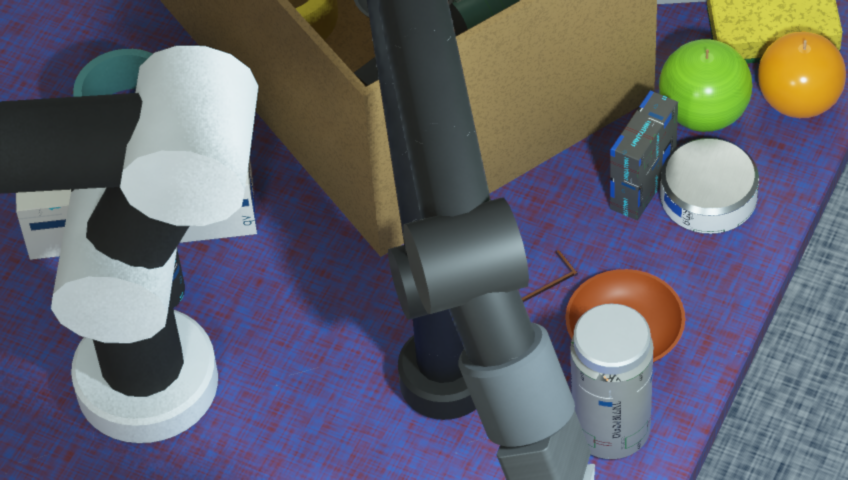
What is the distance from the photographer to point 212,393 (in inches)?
88.70

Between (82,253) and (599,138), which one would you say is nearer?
(82,253)

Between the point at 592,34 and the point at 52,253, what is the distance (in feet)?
1.673

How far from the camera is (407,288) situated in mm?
2101

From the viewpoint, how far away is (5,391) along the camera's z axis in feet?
7.476

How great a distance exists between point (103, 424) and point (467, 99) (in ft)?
2.102

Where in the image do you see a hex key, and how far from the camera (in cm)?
(555, 282), 231.3 cm

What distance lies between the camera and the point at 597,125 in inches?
94.83

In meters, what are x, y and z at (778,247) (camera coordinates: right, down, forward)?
(0.308, 0.007, 2.328)

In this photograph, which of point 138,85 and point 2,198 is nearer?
point 138,85

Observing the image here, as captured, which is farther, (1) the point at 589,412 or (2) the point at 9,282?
(2) the point at 9,282

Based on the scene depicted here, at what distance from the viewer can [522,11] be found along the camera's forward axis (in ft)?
7.278

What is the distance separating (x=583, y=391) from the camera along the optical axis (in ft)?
7.016

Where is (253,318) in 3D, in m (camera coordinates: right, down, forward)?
(-0.147, 0.068, 2.311)

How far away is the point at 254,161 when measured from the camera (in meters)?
2.414

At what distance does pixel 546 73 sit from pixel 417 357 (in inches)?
10.92

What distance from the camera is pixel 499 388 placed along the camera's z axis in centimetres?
169.5

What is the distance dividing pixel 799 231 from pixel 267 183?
47.3 centimetres

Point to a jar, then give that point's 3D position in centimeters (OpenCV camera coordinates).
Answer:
(612, 379), at (14.8, 11.0, 210.9)
